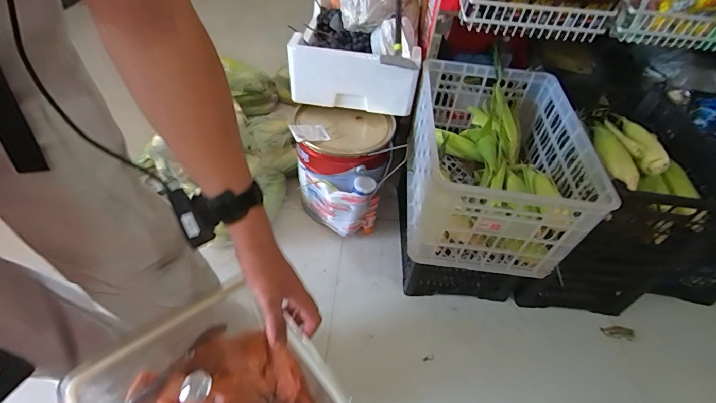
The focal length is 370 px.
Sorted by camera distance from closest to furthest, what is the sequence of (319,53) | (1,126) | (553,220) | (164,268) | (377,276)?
1. (1,126)
2. (164,268)
3. (553,220)
4. (319,53)
5. (377,276)

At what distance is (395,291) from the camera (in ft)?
3.530

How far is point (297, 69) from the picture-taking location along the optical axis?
3.373ft

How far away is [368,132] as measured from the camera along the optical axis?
1.155 m

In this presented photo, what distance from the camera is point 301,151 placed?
106.1 centimetres

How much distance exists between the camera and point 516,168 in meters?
1.002

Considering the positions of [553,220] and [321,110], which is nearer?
[553,220]

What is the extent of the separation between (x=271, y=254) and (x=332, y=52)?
73.4 centimetres

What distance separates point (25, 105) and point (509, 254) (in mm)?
872

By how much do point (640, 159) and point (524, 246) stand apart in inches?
12.67

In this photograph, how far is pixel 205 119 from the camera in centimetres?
35.4

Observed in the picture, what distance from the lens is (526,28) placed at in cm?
92.9

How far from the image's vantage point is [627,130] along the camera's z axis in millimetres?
928

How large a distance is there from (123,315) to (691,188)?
124.4cm

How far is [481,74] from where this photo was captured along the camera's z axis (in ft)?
3.371

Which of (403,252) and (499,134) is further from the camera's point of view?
(403,252)

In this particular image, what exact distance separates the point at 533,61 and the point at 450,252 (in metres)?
0.660

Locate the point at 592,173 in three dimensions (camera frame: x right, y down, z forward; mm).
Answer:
(488, -58, 778)

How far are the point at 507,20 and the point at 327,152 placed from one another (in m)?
0.545

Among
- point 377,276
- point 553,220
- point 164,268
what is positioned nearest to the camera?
point 164,268

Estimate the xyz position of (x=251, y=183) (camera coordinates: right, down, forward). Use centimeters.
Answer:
(-11.6, -1.9, 40.9)

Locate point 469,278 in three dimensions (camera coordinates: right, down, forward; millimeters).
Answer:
(323, 224, 1090)

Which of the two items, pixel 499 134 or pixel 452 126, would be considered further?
pixel 452 126
